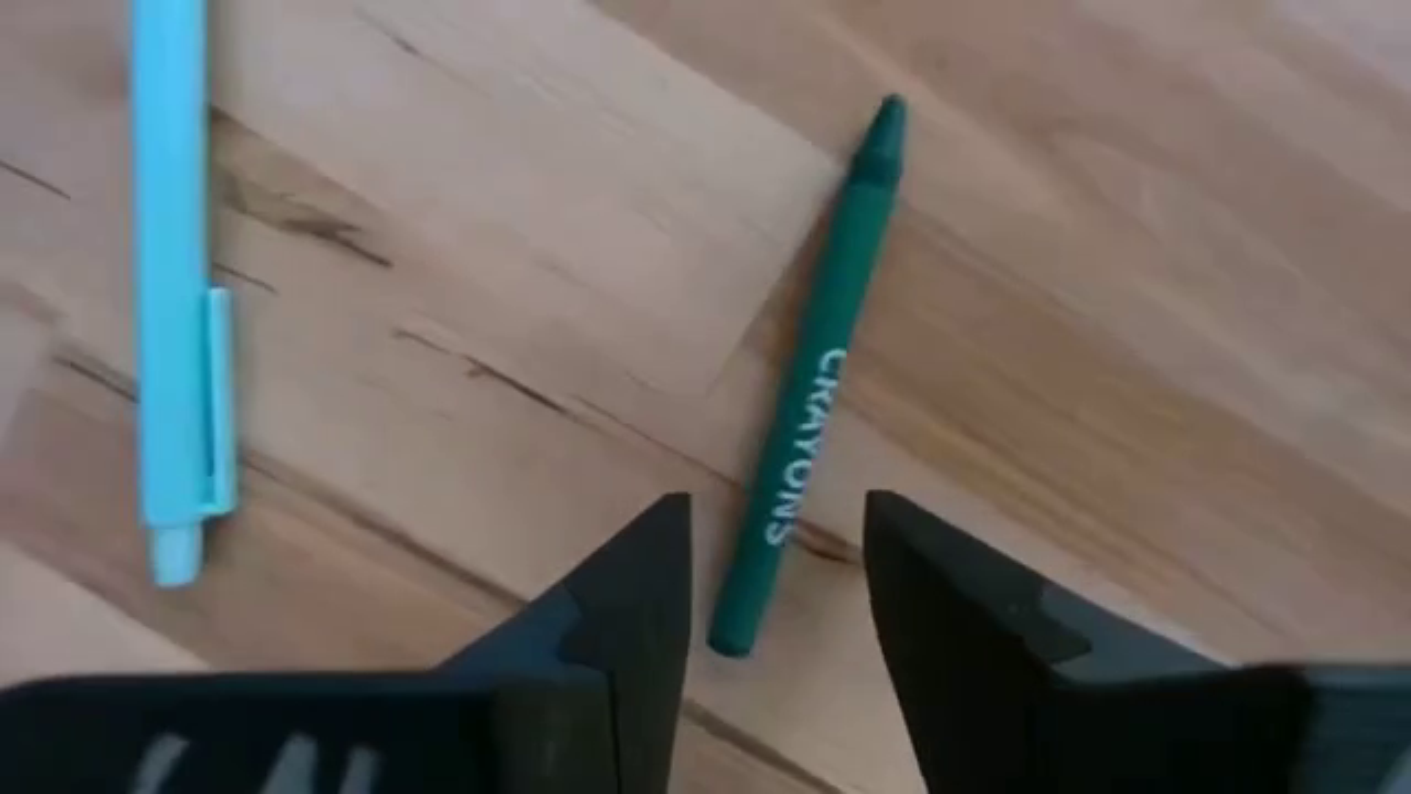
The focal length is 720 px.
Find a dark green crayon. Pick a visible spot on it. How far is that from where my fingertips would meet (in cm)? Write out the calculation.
Where the fingertips would meet: pixel (787, 521), depth ≈ 10.9 cm
Dark green crayon: pixel (805, 387), depth ≈ 11.1 cm
Ahead = object depth − fingertip depth = 11.1 − 10.9 = 0.2 cm
Right of the fingertips ≈ 0.3 cm
Down from the fingertips ≈ -2.0 cm
Straight-line distance = √(ahead² + right² + down²) = √(0.2² + 0.3² + (-2.0)²) = 2.0 cm
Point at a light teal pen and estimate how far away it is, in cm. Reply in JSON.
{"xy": [170, 287], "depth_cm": 11.4}
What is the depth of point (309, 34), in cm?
11.4
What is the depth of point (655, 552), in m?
0.081
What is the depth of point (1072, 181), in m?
0.109
